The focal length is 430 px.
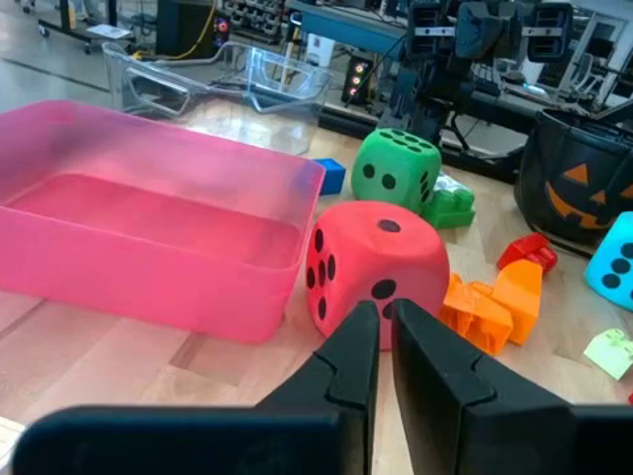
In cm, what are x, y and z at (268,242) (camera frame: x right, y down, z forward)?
(-4.3, 0.4, 38.8)

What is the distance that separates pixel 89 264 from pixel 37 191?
0.169 m

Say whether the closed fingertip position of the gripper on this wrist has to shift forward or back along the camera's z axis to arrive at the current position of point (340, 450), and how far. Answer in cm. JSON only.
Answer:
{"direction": "back", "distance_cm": 7.1}

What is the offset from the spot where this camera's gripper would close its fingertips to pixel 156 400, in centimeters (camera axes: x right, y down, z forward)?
(-10.4, 6.8, 12.7)

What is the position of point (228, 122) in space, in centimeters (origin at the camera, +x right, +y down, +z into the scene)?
(-9.3, -12.3, 46.4)

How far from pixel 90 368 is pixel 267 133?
0.328 m

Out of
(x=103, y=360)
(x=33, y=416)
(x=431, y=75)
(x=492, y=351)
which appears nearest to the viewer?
(x=33, y=416)

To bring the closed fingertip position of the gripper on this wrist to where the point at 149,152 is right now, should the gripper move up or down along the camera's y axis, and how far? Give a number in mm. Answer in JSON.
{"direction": "up", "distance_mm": 99}

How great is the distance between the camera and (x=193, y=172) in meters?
0.407

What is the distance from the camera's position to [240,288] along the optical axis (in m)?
0.243

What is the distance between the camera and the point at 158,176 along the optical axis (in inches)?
16.41

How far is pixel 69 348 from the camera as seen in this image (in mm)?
253

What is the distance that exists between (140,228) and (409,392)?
331 mm

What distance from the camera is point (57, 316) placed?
271 millimetres

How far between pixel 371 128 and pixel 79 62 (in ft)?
8.369

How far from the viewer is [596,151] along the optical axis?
0.468 metres

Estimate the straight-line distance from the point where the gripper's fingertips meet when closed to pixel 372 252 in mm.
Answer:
152

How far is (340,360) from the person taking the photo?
0.072 m

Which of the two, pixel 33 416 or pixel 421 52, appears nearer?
pixel 33 416

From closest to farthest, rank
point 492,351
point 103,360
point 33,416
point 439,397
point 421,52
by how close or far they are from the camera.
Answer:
point 439,397 → point 33,416 → point 103,360 → point 492,351 → point 421,52

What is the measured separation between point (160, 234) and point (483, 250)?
33.2cm

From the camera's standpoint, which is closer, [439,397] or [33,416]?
[439,397]

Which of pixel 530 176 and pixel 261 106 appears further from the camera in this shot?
pixel 530 176

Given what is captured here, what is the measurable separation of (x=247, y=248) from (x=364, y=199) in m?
0.175

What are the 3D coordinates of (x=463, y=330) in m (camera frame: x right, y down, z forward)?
(0.111, 0.070, 0.315)

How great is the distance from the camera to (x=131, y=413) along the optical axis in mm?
36

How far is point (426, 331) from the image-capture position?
0.084 meters
